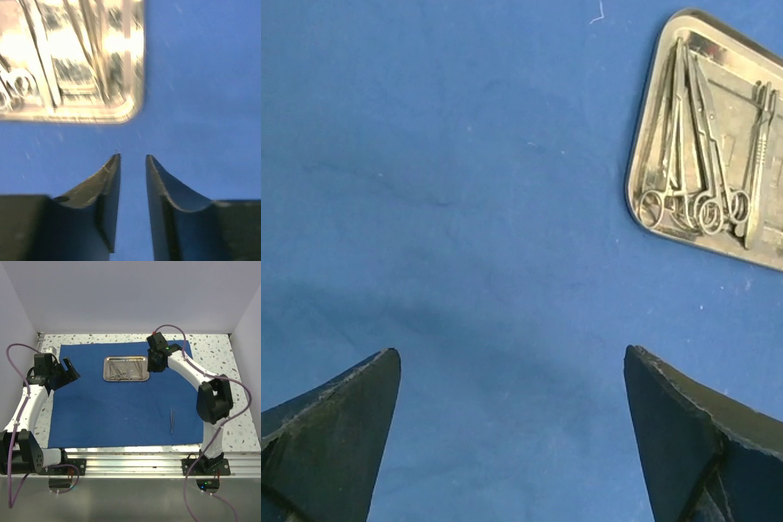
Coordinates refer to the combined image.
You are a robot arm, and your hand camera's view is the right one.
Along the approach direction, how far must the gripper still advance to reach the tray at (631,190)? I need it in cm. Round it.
approx. 18 cm

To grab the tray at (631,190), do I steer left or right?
right

